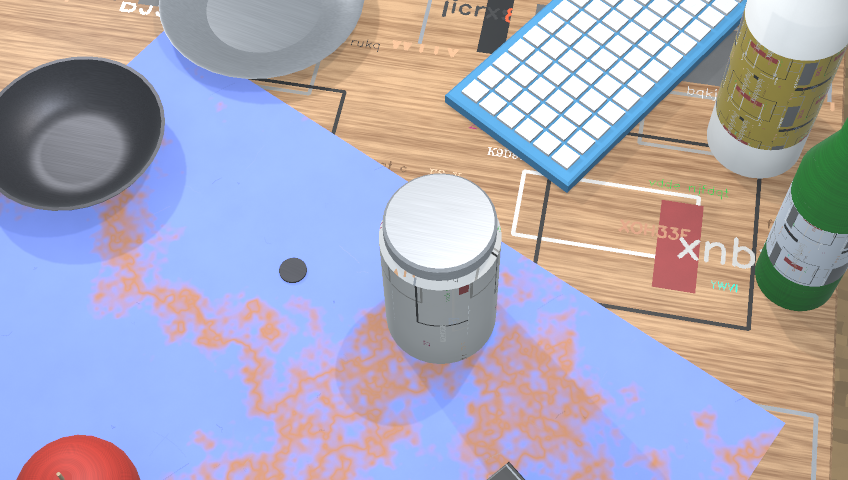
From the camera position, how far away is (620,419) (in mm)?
891

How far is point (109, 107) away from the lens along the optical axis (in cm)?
102.6

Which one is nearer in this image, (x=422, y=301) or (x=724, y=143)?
(x=422, y=301)

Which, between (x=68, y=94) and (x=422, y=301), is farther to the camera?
(x=68, y=94)

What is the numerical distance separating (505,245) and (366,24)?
0.806 ft

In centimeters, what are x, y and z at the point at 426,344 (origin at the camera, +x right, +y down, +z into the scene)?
(0.2, 7.4, 88.2)

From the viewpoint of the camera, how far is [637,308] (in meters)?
0.935

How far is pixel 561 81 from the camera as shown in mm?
1019

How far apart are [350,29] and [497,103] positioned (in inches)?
5.63

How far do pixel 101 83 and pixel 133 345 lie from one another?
0.235 m

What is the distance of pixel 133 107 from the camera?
3.342ft

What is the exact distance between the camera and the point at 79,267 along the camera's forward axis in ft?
3.149

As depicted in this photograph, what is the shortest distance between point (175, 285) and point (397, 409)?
19.8 centimetres

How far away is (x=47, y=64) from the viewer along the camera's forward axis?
1018 millimetres

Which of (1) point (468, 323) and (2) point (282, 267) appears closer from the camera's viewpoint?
(1) point (468, 323)

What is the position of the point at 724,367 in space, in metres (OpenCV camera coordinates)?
(0.218, 0.093, 0.910)

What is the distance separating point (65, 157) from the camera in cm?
100.6
